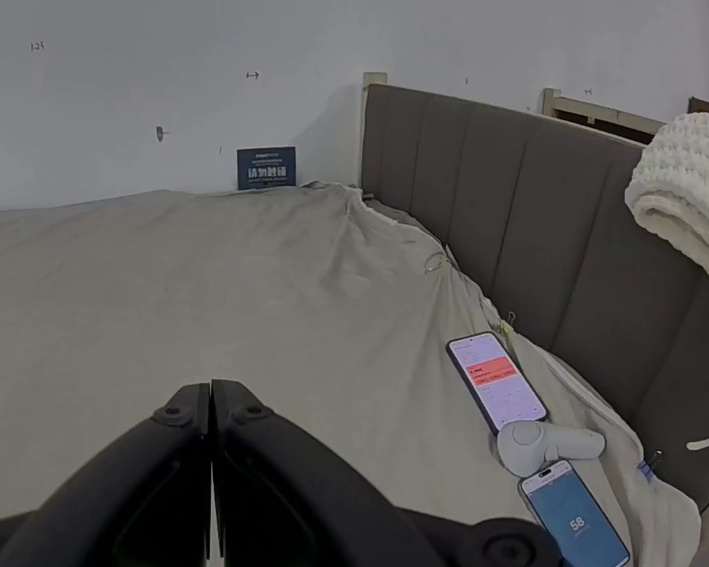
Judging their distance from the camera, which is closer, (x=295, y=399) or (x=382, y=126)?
(x=295, y=399)

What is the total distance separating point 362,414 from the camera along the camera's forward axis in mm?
479

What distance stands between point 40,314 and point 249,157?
783 millimetres

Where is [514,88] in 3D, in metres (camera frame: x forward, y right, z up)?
(1.389, 0.638, 0.668)

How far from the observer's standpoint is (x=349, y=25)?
106.2cm

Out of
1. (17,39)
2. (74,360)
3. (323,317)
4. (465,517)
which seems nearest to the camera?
(465,517)

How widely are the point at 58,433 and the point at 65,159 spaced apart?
35.53 inches

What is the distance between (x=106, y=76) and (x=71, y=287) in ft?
2.151

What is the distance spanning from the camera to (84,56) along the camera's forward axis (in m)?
0.808

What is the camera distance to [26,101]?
78.9 centimetres

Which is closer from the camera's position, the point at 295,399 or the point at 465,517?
the point at 465,517

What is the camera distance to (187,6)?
0.860m

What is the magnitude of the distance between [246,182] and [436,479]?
0.996 meters

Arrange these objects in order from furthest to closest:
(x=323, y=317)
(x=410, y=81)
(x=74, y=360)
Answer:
1. (x=410, y=81)
2. (x=323, y=317)
3. (x=74, y=360)

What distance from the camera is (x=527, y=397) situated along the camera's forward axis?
0.509 meters

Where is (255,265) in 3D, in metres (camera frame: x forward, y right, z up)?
(0.738, -0.178, 0.032)

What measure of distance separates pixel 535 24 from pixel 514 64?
0.194 meters

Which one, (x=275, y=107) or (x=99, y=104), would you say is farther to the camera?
(x=275, y=107)

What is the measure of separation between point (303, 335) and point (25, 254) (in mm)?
601

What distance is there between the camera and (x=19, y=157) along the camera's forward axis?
85.2cm

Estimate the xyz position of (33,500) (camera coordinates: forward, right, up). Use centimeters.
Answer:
(28.9, -28.3, -23.5)

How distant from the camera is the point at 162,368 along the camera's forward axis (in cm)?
48.7

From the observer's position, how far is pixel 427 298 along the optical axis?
681 millimetres
